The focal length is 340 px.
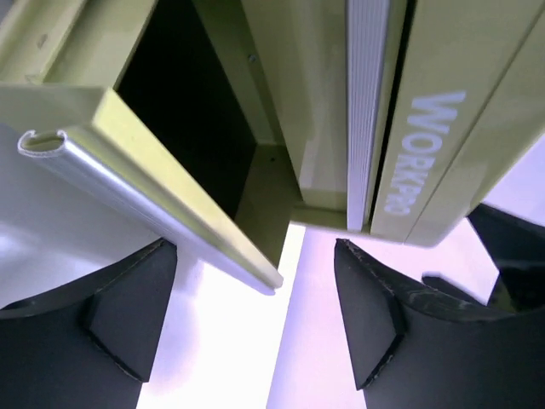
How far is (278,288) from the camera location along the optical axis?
0.876 ft

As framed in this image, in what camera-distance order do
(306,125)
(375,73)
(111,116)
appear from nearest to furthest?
1. (111,116)
2. (375,73)
3. (306,125)

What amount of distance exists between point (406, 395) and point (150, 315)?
84 millimetres

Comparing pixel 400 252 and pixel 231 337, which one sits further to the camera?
pixel 400 252

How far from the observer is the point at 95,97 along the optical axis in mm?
76

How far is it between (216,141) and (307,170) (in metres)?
0.074

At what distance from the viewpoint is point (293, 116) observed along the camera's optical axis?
185 mm

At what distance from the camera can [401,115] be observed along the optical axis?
13.8 cm

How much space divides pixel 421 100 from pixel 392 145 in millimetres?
34

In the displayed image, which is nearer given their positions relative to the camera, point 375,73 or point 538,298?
point 375,73

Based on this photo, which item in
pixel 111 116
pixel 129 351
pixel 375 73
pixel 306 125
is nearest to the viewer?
pixel 111 116

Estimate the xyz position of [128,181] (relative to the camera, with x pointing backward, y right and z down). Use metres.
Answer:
(-0.094, -0.039, -0.007)

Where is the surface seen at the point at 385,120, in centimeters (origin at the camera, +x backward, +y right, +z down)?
(-14.9, 5.3, -3.9)

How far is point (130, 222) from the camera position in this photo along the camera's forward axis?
0.702 feet

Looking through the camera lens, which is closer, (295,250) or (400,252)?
(295,250)

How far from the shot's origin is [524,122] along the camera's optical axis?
126mm

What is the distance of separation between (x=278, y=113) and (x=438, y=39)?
0.096m

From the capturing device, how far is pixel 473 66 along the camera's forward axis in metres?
0.108

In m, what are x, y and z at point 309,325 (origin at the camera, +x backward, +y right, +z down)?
(-0.806, 0.105, 0.285)

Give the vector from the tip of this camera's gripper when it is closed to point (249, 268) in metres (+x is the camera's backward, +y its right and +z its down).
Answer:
(-0.051, -0.005, 0.020)

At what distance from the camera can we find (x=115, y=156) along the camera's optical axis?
86 mm

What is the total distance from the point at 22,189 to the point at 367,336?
15.0 centimetres

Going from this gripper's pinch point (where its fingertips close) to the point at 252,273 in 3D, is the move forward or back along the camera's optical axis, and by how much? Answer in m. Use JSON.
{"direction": "forward", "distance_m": 0.060}

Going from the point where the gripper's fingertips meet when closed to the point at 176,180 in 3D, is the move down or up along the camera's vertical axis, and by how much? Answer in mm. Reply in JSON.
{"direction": "up", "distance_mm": 26}

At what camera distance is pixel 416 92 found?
12.5 cm

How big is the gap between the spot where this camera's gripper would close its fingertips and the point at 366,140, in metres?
0.074

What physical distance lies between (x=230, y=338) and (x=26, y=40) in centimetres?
39.3
